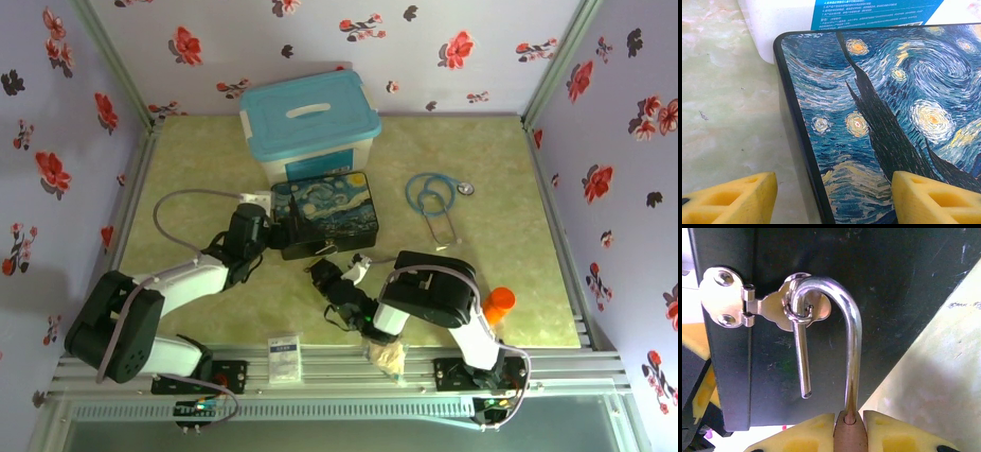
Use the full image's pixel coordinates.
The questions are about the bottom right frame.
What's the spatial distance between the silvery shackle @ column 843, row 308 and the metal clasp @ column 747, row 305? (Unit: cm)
Around 3.2 centimetres
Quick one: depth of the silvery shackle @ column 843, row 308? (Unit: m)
Around 0.065 metres
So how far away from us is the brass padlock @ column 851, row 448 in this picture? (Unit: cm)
Around 7.2 centimetres
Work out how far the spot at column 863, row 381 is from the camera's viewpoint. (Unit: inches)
Around 4.8 inches
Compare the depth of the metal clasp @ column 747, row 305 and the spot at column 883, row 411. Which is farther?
The spot at column 883, row 411
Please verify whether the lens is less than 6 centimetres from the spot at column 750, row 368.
No
